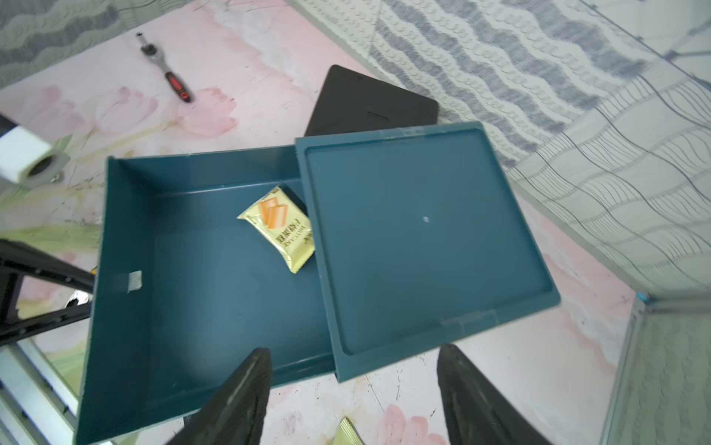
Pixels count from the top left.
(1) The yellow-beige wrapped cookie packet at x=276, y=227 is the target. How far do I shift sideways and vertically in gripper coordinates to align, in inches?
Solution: left: 3.0 and down: 1.1
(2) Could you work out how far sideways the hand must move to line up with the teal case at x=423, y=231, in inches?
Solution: right: 2.4
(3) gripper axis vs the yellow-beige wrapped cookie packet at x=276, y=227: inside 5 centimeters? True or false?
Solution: False
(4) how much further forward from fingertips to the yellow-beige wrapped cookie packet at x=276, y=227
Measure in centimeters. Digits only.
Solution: 15.1
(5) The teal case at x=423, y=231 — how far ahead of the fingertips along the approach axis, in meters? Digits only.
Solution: 0.127
